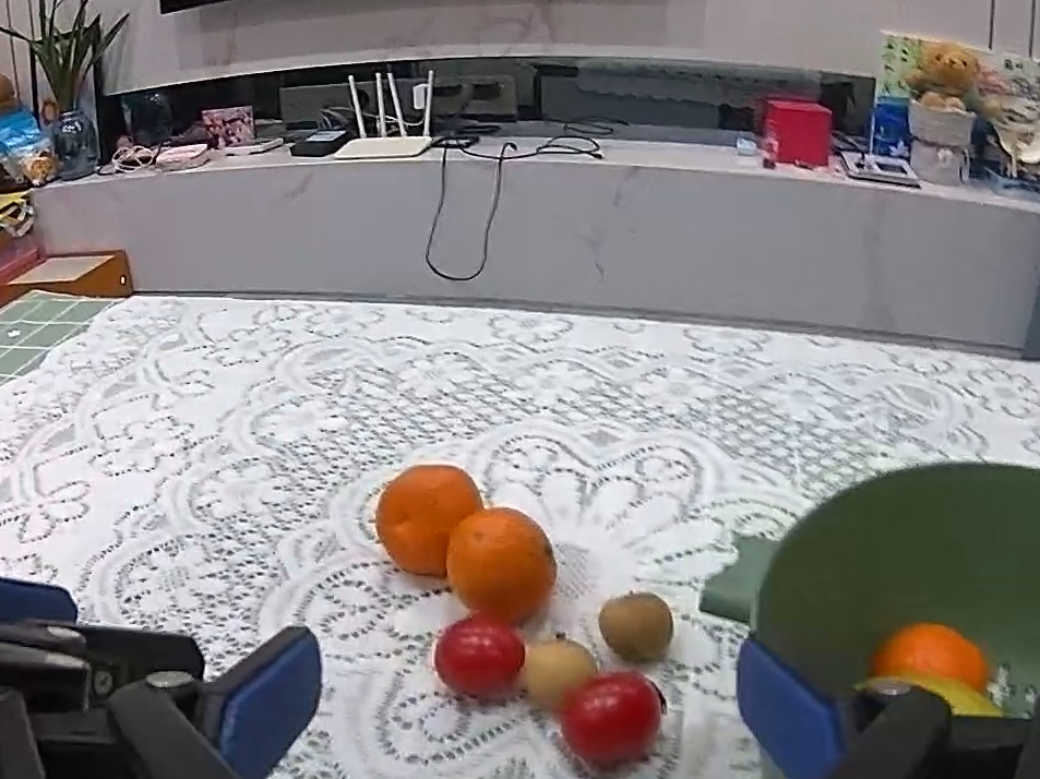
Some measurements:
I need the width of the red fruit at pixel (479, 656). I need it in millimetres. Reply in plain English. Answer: Width-wise, the red fruit at pixel (479, 656) comes in at 31 millimetres.
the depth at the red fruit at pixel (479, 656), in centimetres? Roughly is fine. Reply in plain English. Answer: The red fruit at pixel (479, 656) sits 28 centimetres from the camera.
